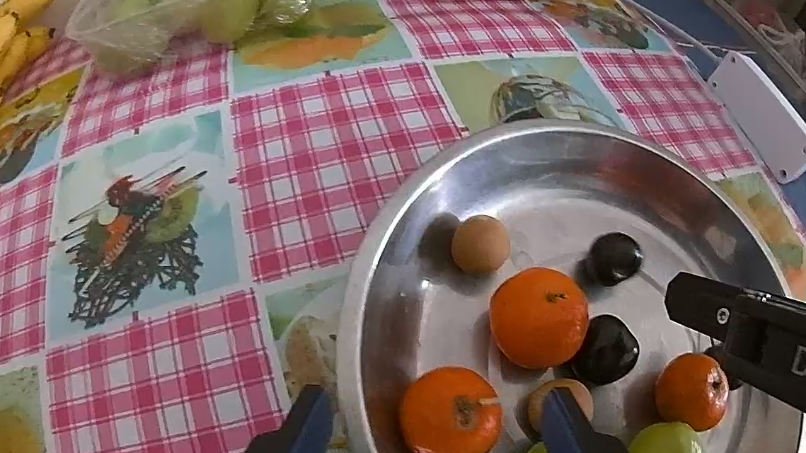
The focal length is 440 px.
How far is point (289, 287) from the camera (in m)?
0.18
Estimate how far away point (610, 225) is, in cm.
22.0
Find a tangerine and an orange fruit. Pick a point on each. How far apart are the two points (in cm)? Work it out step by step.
Tangerine: pixel (690, 391), depth ≈ 15.9 cm
Orange fruit: pixel (540, 311), depth ≈ 15.9 cm
Difference in the image plane ≈ 7.9 cm
Depth difference = 15.9 - 15.9 = 0.0 cm
Distance = sqrt(difference in the image plane^2 + depth difference^2) = sqrt(7.9^2 + 0.0^2) = 7.9 cm
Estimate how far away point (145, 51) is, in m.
0.21
